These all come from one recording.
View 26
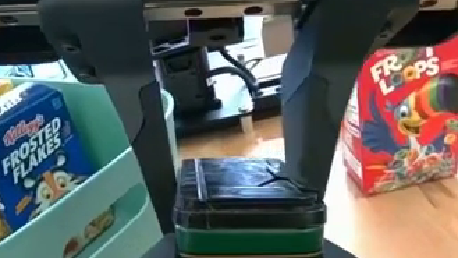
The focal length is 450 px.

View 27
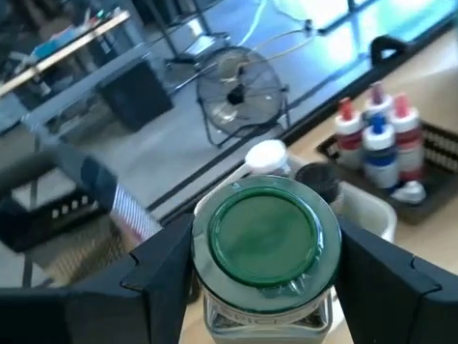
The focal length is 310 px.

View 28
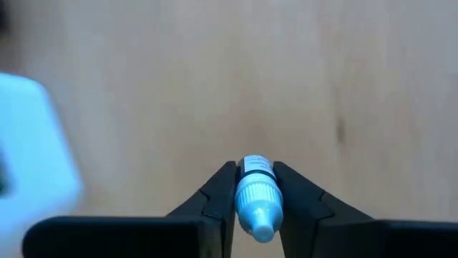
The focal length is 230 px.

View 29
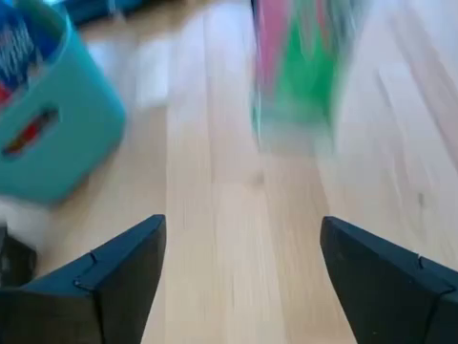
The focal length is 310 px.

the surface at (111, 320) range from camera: 6.3 cm
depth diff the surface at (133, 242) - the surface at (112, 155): -25.6 cm
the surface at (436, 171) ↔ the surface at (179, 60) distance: 28.9 cm
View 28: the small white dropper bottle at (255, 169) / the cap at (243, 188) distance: 1.3 cm
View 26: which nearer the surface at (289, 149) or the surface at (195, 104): The surface at (289, 149)
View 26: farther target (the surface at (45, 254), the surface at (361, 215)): The surface at (361, 215)
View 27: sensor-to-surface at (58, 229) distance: 29.1 cm
